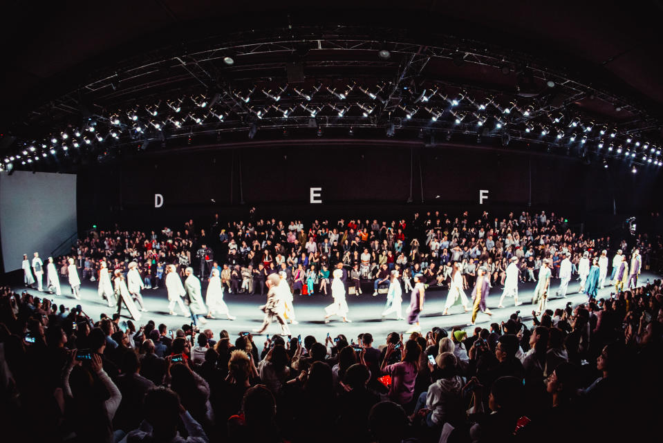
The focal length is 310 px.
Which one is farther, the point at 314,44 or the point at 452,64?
the point at 452,64

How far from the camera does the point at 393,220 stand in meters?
14.6

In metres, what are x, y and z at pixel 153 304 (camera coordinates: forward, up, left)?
(9.71, -2.64, 5.68)

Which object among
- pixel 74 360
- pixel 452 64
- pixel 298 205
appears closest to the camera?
pixel 74 360

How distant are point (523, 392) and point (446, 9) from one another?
5842mm

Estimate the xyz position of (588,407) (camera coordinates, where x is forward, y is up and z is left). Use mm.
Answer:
(2113, -1288, -1782)

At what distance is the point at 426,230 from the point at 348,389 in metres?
12.1

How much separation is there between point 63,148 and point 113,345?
37.7ft

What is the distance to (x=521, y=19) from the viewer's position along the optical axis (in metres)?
5.49

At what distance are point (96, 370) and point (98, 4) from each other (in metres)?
5.55

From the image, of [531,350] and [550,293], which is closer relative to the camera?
[531,350]

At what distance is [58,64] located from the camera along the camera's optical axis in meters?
6.51

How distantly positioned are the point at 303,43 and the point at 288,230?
8711mm

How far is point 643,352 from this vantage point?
10.7ft

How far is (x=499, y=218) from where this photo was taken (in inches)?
602

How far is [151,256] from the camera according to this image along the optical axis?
1225cm

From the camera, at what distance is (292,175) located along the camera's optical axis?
48.2 feet

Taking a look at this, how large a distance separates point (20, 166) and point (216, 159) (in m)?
9.48

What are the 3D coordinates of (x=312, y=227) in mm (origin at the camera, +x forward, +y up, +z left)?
(14078, -287, 893)

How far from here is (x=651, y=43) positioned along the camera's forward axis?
5.77 meters

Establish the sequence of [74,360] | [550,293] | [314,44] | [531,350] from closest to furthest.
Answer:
[74,360] < [531,350] < [314,44] < [550,293]

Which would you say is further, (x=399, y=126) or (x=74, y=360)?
(x=399, y=126)

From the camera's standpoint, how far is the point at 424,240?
13.9 m
